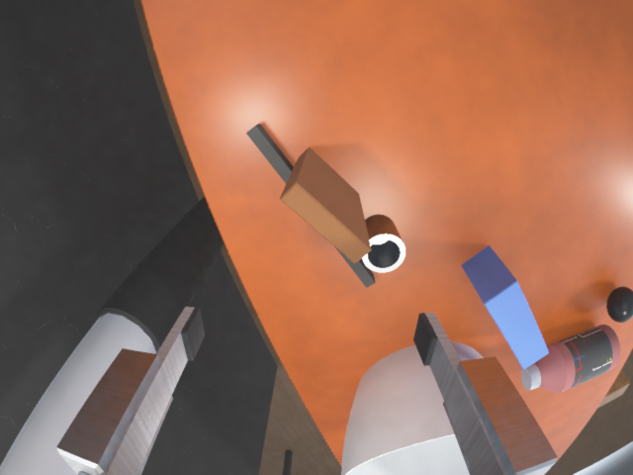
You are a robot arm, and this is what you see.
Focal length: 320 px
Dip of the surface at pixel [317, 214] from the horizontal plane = 0 deg
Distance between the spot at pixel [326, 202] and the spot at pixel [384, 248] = 10.1 centimetres
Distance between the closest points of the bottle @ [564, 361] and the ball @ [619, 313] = 1.2 centimetres
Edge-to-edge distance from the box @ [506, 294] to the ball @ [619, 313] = 12.0 centimetres
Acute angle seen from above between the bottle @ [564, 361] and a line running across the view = 13 deg
